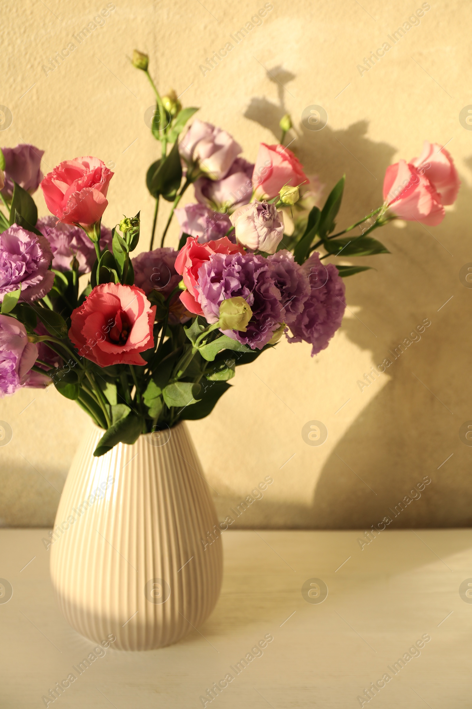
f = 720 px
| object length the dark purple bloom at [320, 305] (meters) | 0.08 |
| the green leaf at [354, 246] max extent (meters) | 0.06 |
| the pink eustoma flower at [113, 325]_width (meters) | 0.07 |
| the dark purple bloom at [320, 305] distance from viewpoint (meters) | 0.61 |
